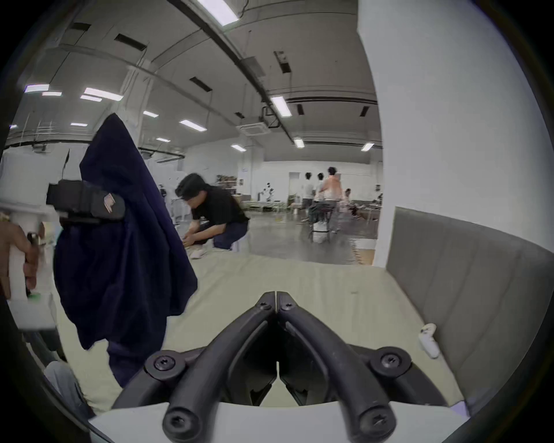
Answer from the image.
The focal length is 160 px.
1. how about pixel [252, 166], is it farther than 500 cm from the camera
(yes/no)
yes
